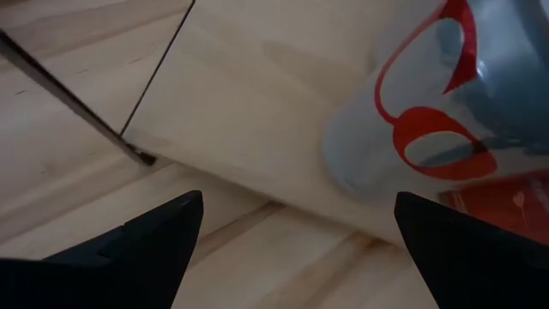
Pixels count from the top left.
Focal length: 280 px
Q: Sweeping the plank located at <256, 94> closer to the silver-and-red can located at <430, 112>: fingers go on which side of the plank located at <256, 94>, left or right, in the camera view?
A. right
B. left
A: B. left
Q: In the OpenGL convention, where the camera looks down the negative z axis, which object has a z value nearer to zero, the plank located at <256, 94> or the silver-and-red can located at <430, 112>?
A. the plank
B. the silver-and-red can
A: B. the silver-and-red can
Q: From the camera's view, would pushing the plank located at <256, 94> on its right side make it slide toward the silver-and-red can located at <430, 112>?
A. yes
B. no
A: B. no
